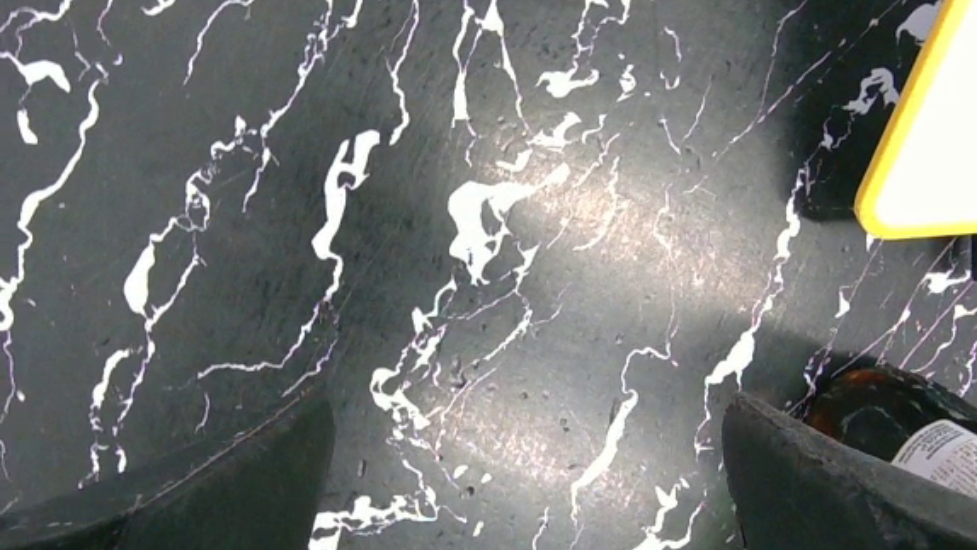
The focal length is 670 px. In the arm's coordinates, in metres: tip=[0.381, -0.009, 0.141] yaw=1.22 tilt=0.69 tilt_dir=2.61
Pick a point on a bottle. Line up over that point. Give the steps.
Bottle: pixel (891, 414)
Going straight down, the gripper lands at: (483, 310)
Offset right in the picture ≈ 0.153 m
Offset up in the picture ≈ -0.037 m
Picture right, in the arm's axes = (cos(yaw), sin(yaw)) = (cos(1.22), sin(1.22)) = (0.344, 0.939)
Picture up, in the arm's axes = (-sin(yaw), cos(yaw)) = (-0.939, 0.344)
Move = offset right × picture right + offset up × picture up = 0.153 × (0.344, 0.939) + (-0.037) × (-0.939, 0.344) = (0.087, 0.131) m
New position = tip + move = (0.381, -0.009) + (0.087, 0.131) = (0.468, 0.122) m
Length of the move = √(0.087² + 0.131²) = 0.157 m
Lined up before the move (within 0.02 m)? 0.157 ≥ 0.02, so no
